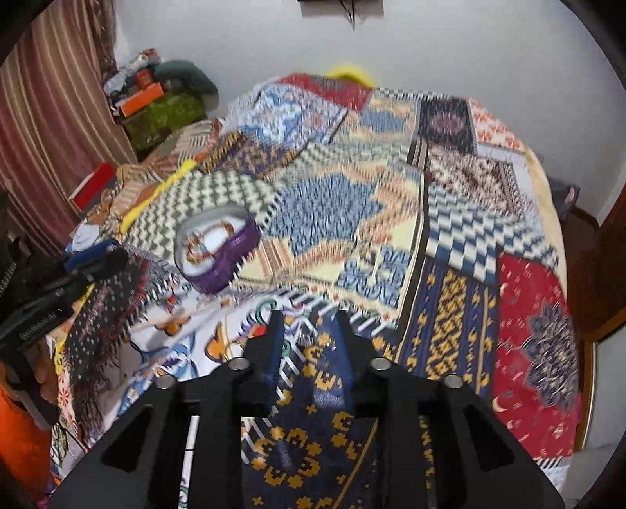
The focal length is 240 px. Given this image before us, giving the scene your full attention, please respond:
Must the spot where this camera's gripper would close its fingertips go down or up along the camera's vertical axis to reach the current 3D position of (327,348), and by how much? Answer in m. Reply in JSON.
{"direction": "down", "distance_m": 0.024}

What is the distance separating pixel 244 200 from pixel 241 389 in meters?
0.278

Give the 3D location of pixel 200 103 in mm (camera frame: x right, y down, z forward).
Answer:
(-746, -1105, 1343)

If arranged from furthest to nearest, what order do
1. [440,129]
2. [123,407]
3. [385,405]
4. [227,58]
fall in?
[227,58] > [440,129] > [123,407] > [385,405]

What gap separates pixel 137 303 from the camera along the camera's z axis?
23.2 cm

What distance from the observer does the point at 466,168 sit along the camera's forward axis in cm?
34.4

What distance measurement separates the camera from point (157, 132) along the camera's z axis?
3.791ft

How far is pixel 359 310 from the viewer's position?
16.9cm

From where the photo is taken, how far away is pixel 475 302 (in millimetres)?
169

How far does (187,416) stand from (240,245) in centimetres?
19.9

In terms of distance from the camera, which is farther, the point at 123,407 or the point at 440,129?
the point at 440,129

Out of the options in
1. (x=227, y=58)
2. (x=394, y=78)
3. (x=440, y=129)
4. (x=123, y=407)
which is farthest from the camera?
(x=227, y=58)

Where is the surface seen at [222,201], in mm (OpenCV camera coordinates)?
(-114, -81, 317)

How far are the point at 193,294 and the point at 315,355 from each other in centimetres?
15.9

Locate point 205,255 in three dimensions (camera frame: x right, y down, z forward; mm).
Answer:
(-103, -4, 236)

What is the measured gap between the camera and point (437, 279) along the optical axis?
18.1 cm

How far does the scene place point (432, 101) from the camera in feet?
1.601

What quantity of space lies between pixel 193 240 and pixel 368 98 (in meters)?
0.597

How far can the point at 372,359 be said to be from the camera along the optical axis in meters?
0.079

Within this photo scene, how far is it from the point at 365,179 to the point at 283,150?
219 mm

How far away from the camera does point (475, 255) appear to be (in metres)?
0.189

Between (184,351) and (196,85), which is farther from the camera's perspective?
(196,85)

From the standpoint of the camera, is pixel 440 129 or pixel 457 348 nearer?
pixel 457 348

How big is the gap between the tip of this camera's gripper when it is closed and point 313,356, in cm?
3.7

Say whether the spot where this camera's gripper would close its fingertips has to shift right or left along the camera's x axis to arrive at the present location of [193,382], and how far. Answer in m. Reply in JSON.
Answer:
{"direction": "left", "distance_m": 0.040}

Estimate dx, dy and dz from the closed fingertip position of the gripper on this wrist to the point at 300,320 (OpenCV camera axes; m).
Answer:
(-0.004, 0.007, 0.038)

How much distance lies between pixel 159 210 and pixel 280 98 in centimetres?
37.2
